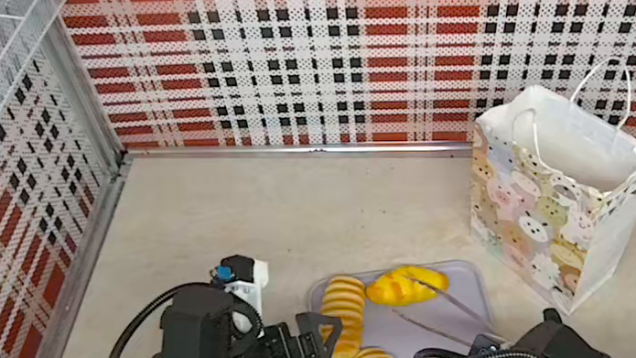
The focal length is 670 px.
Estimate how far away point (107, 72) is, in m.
1.133
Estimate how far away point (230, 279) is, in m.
0.726
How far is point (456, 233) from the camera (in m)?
1.115
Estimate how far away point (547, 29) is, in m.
1.096
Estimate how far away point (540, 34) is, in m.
1.106
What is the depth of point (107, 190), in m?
1.243
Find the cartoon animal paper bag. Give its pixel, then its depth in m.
(557, 180), 0.848 m
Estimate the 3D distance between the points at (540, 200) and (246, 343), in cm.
43.2
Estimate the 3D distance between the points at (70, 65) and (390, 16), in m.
0.525
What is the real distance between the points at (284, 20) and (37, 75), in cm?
39.0
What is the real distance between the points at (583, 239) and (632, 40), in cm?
41.9
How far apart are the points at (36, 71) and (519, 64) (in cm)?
77.9
